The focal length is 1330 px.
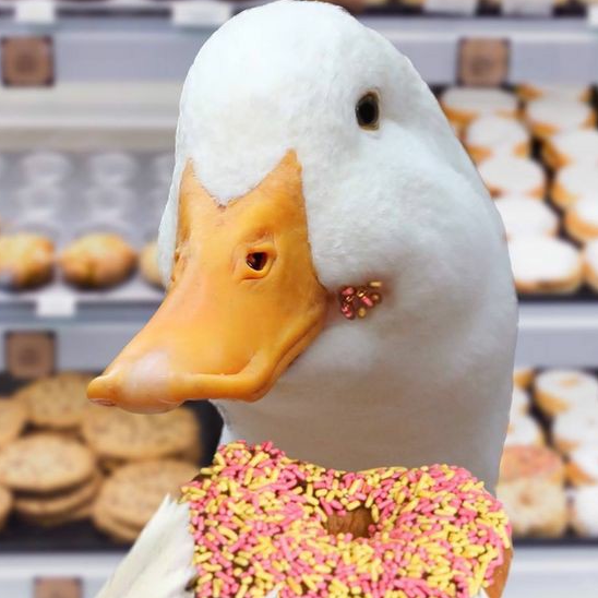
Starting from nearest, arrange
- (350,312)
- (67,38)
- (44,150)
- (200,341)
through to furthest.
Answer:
(200,341), (350,312), (67,38), (44,150)

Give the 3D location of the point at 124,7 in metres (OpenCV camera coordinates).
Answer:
(-0.28, -0.47, 2.16)

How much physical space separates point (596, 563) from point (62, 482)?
0.90 meters

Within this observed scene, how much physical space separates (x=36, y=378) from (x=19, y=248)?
38 cm

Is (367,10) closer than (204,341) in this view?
No

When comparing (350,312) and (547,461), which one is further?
(547,461)

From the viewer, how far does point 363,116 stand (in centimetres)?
91

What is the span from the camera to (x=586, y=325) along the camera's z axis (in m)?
2.17

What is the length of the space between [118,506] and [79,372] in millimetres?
406

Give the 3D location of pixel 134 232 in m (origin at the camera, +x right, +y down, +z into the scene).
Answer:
(-0.30, -0.12, 2.41)

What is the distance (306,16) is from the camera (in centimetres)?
88

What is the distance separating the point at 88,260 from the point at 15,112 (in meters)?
0.47

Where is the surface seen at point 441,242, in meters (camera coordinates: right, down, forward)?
(0.10, -0.04, 0.97)

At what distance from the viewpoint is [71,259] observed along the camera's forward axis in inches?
87.8

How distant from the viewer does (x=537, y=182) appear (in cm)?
253

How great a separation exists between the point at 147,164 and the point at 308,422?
1626 millimetres

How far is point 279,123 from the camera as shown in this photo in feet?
2.76

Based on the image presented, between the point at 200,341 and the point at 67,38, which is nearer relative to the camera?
the point at 200,341

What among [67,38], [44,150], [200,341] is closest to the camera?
[200,341]

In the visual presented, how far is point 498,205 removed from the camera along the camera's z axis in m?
2.47

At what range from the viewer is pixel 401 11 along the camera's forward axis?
219 cm

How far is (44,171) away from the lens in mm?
2553

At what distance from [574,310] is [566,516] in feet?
1.16
